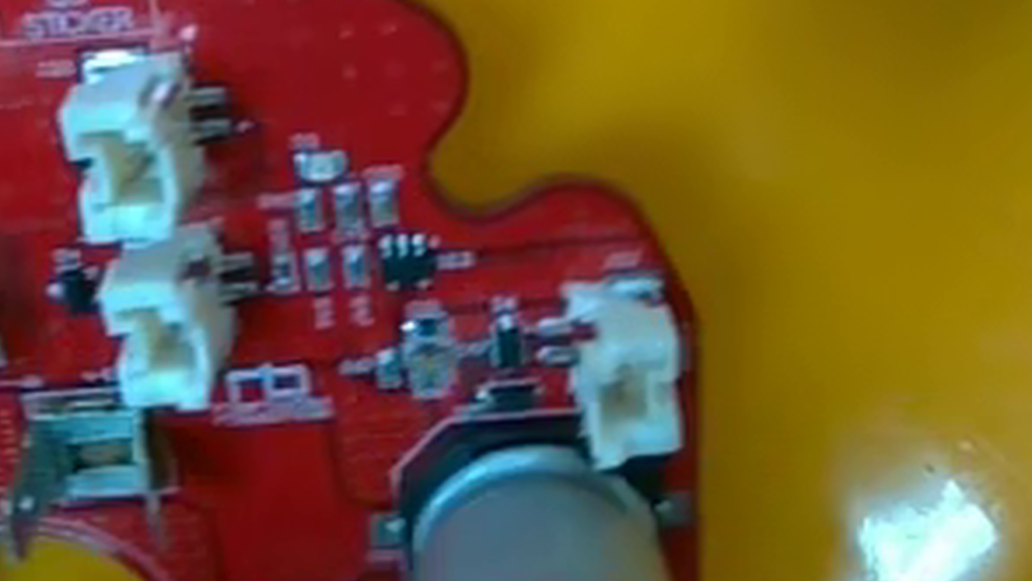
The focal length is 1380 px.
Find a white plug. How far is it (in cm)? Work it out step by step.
Location: (173, 330)
Endpoints: (151, 246), (188, 409)
Apparent size = √((188 - 151)² + (409 - 246)²) = 167 px
Actual size ≈ 1.0 cm
Distance = focal length · actual size / apparent size = 1380 · 1.0 / 167 = 8.3 cm
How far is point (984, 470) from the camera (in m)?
0.104
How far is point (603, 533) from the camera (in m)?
0.088
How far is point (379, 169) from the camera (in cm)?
8.7
